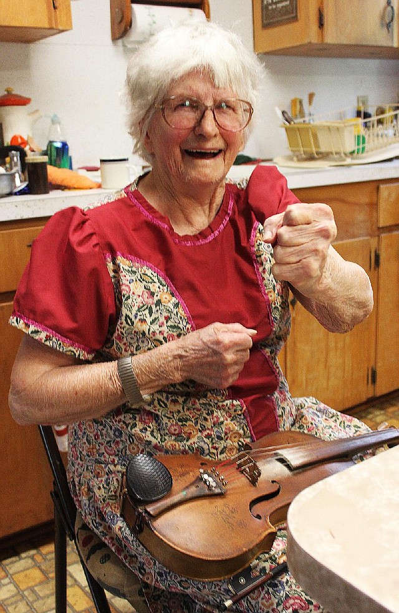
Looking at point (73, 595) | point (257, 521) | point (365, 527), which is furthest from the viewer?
point (73, 595)

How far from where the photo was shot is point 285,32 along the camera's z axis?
9.55 feet

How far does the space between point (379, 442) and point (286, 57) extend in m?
2.48

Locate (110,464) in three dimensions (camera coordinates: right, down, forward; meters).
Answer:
(-0.16, 0.28, 1.20)

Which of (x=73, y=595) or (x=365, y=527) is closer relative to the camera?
(x=365, y=527)

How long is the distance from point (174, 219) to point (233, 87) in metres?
0.27

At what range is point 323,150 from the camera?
2732 millimetres

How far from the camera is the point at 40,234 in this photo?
1.15 metres

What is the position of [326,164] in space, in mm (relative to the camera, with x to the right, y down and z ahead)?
(491, -547, 2564)

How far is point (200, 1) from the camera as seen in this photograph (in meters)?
2.76

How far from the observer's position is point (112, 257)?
1.17 m

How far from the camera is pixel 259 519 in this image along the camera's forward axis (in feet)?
3.14

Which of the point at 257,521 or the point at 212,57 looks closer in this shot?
the point at 257,521

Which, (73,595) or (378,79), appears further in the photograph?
(378,79)

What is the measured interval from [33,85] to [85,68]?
24cm

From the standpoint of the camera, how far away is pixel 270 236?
42.4 inches

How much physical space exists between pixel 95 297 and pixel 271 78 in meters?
2.32

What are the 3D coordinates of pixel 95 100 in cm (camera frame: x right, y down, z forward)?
(-41, -82, 262)

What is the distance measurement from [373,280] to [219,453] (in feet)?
5.41

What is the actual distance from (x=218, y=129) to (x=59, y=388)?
552 millimetres

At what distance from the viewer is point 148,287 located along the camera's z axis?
3.85 ft

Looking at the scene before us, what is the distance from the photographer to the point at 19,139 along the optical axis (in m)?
2.32

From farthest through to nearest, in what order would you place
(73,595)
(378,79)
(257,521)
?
1. (378,79)
2. (73,595)
3. (257,521)
